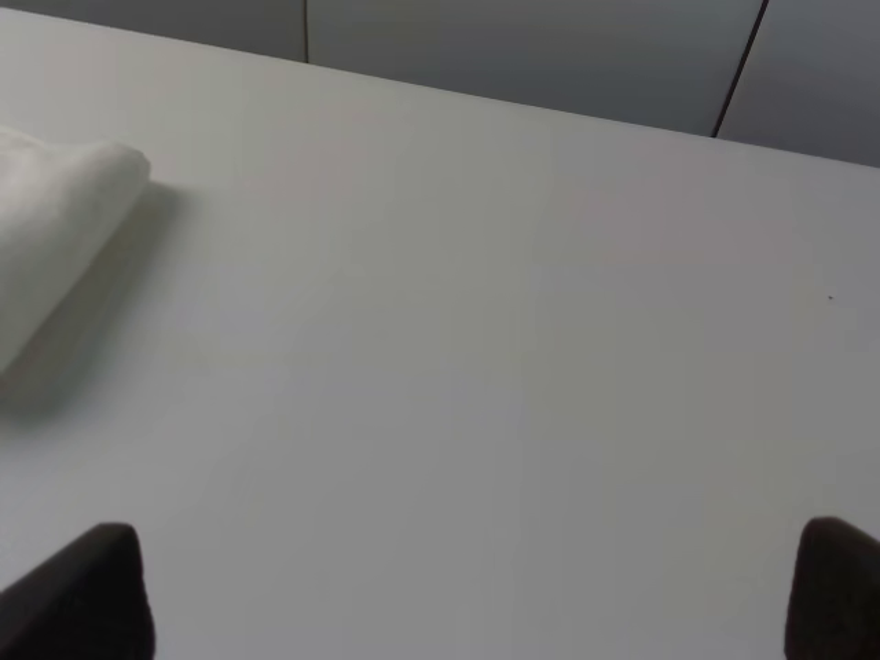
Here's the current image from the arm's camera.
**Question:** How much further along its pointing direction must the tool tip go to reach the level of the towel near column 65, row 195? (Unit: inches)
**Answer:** 14.9 inches

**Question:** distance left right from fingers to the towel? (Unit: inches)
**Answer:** 8.6 inches left

